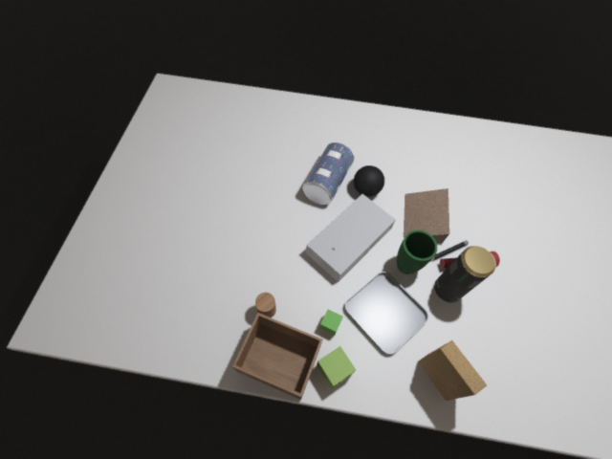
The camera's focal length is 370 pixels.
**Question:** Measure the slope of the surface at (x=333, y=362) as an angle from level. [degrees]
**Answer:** 0

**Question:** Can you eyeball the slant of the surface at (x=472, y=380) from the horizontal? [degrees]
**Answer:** 1

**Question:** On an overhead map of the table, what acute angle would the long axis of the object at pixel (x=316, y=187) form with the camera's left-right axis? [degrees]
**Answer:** 64

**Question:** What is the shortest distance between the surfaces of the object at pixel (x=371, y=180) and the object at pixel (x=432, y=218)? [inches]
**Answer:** 2.2

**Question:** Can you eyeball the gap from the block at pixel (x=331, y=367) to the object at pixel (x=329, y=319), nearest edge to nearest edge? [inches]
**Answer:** 1.0

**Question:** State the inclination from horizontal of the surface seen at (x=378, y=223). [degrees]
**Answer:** 0

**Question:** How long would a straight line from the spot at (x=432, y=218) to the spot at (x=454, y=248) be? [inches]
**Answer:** 2.8

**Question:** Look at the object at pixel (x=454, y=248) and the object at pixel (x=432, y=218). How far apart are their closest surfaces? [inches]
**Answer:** 0.6

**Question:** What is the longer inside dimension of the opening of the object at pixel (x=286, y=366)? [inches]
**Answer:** 4.1

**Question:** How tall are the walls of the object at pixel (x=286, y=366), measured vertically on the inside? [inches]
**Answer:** 2.1

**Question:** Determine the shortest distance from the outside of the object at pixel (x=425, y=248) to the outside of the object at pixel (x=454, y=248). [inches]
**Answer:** 0.7

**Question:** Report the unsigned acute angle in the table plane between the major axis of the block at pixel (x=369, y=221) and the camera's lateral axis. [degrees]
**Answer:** 46

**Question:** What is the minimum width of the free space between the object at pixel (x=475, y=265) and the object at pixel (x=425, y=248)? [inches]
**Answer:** 1.2

